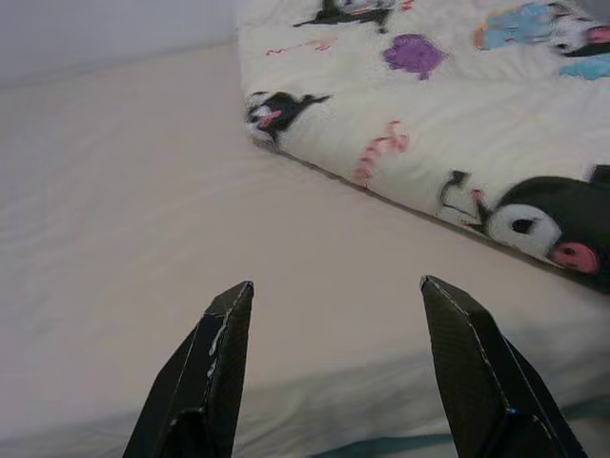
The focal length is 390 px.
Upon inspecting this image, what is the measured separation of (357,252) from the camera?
0.451 metres

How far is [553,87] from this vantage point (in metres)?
0.437

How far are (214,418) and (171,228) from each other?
1.554ft

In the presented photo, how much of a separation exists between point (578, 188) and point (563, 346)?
0.151 meters

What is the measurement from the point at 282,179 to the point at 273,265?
0.477 feet

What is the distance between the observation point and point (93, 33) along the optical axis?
82.0 cm

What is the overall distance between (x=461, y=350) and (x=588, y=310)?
371mm

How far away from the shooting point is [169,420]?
0.213 ft

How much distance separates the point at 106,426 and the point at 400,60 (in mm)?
618

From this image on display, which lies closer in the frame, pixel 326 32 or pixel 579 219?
pixel 579 219

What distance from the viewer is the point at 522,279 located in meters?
0.396

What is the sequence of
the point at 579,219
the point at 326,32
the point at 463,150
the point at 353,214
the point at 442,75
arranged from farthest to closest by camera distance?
the point at 326,32
the point at 442,75
the point at 353,214
the point at 463,150
the point at 579,219

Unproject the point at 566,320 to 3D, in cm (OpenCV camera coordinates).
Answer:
(24.7, 8.8, 37.1)

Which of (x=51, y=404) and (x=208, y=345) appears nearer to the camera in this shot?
(x=208, y=345)

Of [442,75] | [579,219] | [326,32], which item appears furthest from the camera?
[326,32]

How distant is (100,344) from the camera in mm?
411

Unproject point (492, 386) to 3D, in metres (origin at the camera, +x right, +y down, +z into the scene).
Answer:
(0.035, 0.030, 0.073)

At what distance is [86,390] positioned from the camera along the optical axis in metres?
0.381

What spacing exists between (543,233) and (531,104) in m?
0.155

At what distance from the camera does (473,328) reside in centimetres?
8.3

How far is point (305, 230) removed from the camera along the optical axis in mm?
484

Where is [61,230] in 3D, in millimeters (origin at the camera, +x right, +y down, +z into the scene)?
(-341, 3, 539)

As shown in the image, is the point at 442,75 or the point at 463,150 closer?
the point at 463,150
